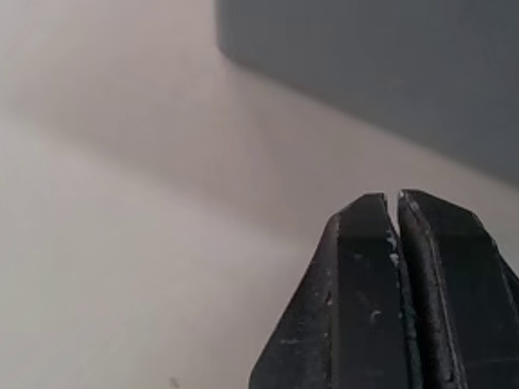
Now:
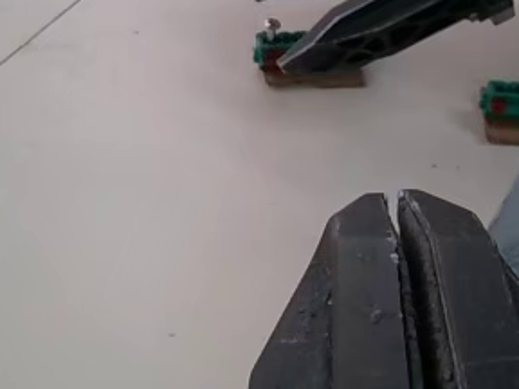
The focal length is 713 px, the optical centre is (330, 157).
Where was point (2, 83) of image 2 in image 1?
out of view
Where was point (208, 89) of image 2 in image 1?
out of view
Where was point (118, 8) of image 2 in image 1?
out of view
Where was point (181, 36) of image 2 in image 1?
out of view
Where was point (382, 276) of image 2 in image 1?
on the gripper
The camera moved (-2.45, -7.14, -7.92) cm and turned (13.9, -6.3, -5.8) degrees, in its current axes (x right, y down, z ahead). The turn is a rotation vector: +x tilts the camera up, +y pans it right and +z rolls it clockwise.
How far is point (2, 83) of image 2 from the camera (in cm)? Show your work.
Same point in image 1: out of view, so can't triangulate
Depth ≈ 27.7 cm
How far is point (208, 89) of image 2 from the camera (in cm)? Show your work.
Same point in image 1: out of view, so can't triangulate
Depth ≈ 28.4 cm
